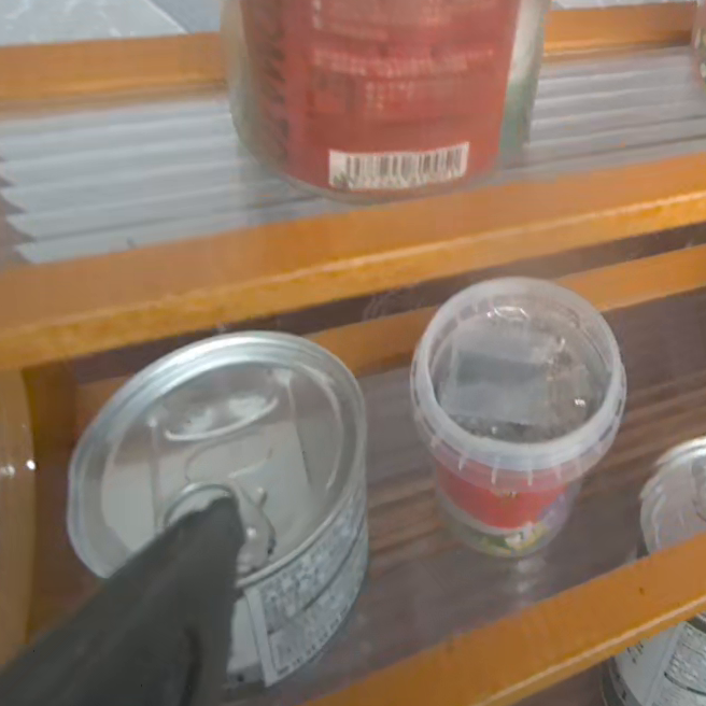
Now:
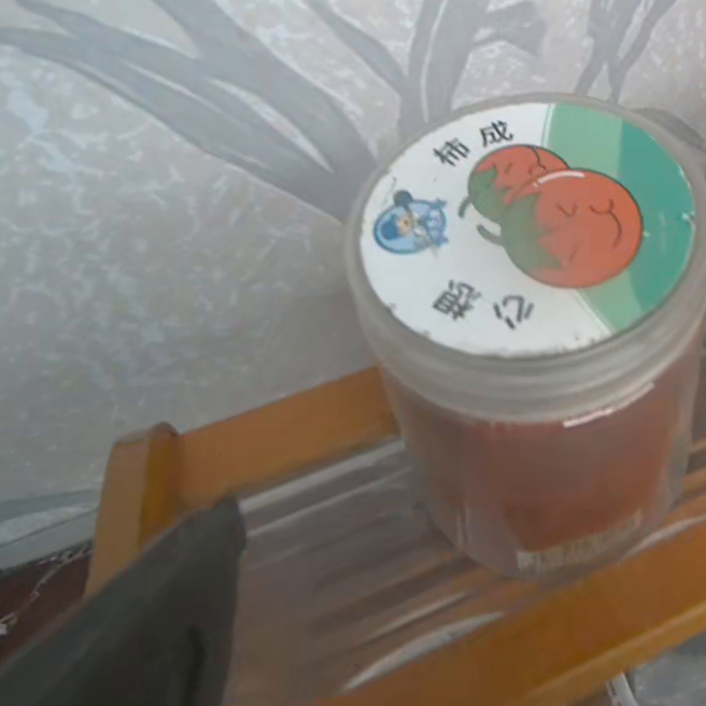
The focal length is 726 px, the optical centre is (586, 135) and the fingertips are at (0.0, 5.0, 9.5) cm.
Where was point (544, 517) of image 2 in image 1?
[363, 94]
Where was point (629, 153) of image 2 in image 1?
out of view
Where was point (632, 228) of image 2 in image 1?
out of view
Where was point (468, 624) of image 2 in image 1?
[264, 222]
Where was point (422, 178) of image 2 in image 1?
out of view
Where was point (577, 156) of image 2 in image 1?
out of view
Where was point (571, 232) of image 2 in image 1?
out of view
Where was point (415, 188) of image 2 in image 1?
out of view
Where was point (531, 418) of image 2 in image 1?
out of view
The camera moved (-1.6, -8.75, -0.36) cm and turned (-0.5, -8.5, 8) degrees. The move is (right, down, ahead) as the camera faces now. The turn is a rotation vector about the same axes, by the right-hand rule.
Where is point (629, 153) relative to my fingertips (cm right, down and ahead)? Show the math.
Same point in image 1: out of view, so can't triangulate
Depth by eye ≈ 17.8 cm
Right of the camera = (x − centre x) × depth / focal length = (629 − 586) × 17.8 / 726 = 1.1 cm
Down from the camera = (y − centre y) × depth / focal length = (153 − 135) × 17.8 / 726 = 0.4 cm
Offset = (right, down, depth) − fingertips = (1.1, 0.4, 17.8) − (0.0, 5.0, 9.5) = (1.1, -4.6, 8.3) cm
Would closing now pinch that exact spot? no
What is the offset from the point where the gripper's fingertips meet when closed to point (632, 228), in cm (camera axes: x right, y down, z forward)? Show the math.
Same point in image 1: out of view, so can't triangulate
Depth by eye ≈ 16.0 cm
Right of the camera ≈ 1.0 cm
Down from the camera ≈ 1.9 cm
Offset = (right, down, depth) − fingertips = (1.0, 1.9, 16.0) − (0.0, 5.0, 9.5) = (1.0, -3.1, 6.5) cm
Would closing now pinch that exact spot? no
